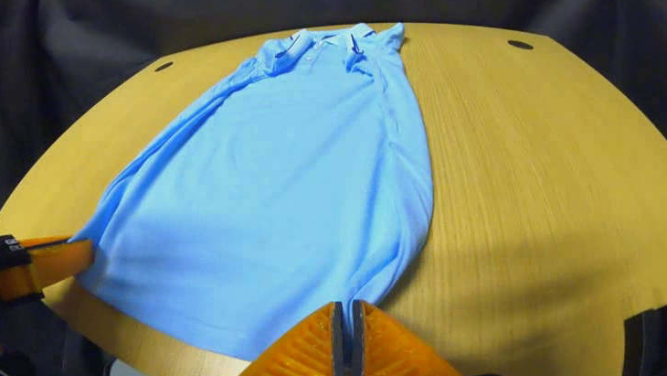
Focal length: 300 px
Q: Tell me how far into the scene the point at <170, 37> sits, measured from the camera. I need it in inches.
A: about 24.7 in
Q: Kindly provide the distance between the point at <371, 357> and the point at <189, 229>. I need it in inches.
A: about 7.4 in
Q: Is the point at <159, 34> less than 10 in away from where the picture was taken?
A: nope
